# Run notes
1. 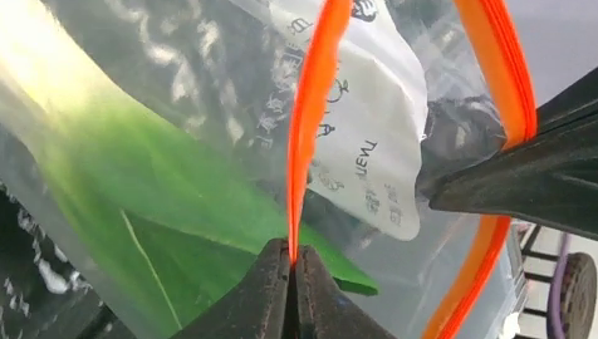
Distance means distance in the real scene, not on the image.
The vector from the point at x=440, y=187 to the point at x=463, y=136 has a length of 0.7 inches.
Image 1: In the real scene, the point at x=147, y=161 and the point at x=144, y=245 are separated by 1.2 inches, point to point.
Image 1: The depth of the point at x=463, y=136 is 6.7 inches.
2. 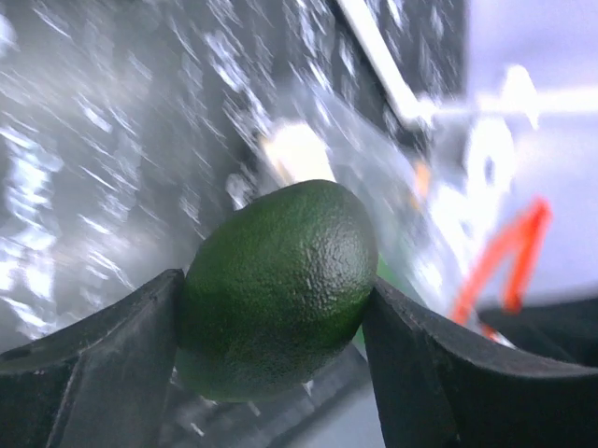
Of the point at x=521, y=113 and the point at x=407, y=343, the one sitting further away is the point at x=521, y=113.
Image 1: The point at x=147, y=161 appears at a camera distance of 7.8 inches.
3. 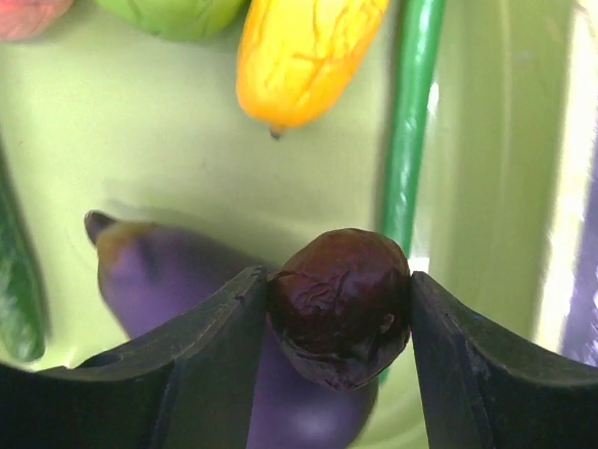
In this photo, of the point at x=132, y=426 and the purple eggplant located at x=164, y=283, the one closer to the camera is the point at x=132, y=426.
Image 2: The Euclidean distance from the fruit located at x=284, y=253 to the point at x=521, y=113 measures 19.3 inches.
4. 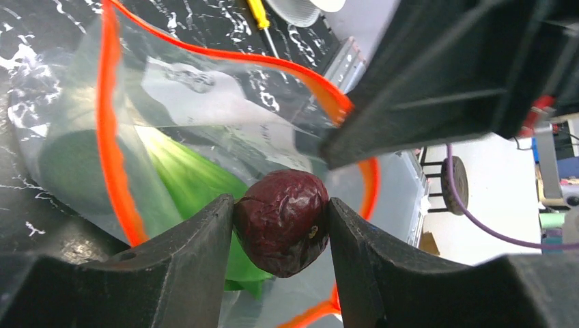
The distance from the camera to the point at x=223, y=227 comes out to 5.0 inches.
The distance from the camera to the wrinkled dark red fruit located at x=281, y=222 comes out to 5.0 inches.
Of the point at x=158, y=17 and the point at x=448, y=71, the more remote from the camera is the point at x=158, y=17.
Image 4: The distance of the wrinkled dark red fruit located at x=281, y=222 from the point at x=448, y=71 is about 3.7 inches.
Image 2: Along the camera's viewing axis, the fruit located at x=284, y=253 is 4.5 inches out.
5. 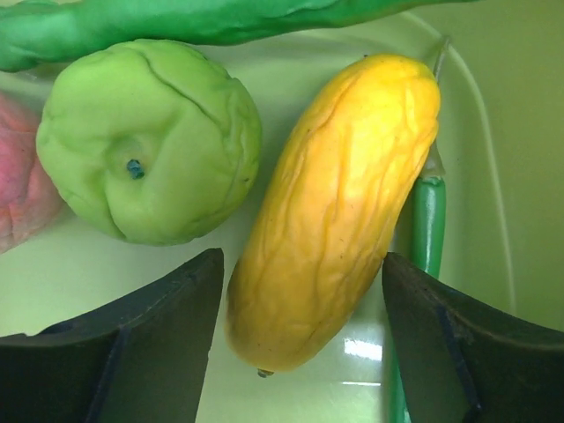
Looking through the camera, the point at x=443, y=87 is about 5.5 inches away.
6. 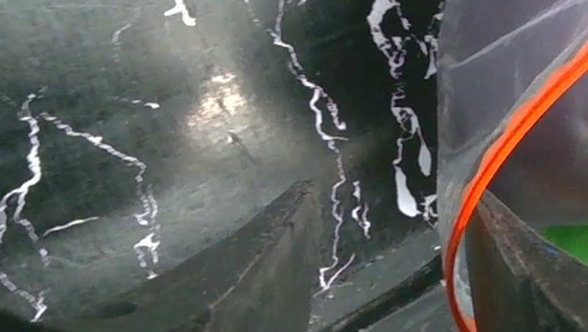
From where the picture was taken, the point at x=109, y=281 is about 9.1 inches away.
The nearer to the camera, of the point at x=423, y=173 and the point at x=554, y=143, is the point at x=554, y=143.
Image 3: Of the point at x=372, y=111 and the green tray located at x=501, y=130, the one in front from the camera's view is the green tray located at x=501, y=130.
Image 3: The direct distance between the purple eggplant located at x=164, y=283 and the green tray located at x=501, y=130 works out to 5.5 inches.
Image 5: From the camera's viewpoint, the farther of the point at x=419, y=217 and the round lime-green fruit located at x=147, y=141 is the point at x=419, y=217.
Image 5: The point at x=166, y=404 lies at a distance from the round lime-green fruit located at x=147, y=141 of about 2.6 inches.
